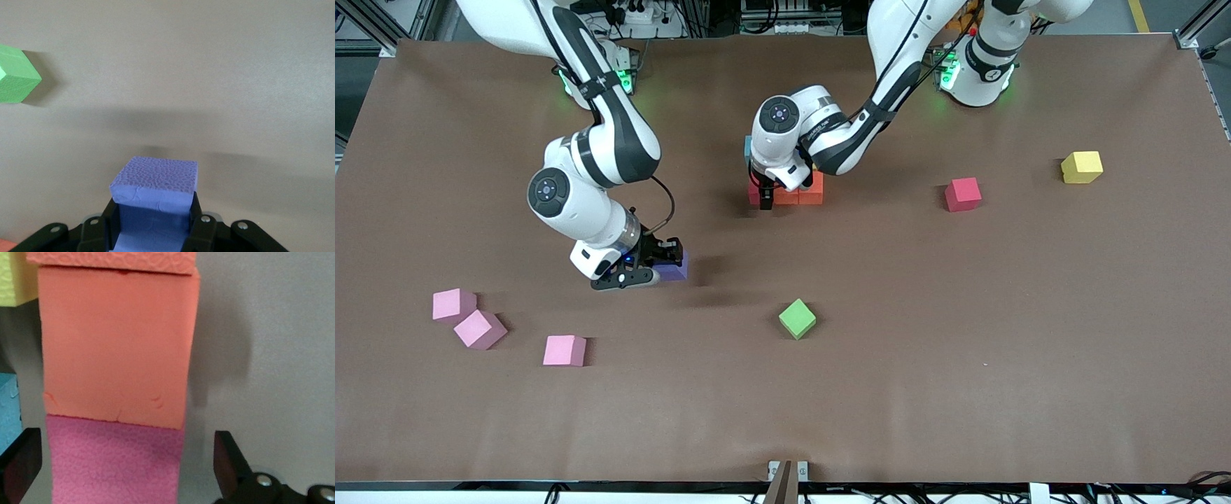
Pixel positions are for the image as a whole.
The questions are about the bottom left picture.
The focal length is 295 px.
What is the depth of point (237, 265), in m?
0.151
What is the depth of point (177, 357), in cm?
10.7
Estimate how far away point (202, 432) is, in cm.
18.1
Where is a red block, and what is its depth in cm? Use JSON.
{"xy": [118, 468], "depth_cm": 12.7}
